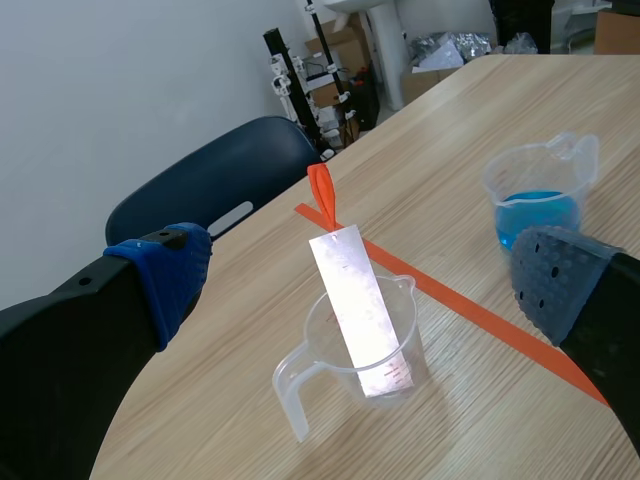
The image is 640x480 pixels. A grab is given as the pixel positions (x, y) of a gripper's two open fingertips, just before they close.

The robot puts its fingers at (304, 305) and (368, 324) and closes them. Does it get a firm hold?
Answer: Yes

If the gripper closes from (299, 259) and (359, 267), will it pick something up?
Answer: No

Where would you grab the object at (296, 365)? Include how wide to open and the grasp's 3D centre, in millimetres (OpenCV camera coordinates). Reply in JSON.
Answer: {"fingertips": [[301, 225], [336, 177]], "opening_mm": 67, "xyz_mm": [-3, -41, 346]}

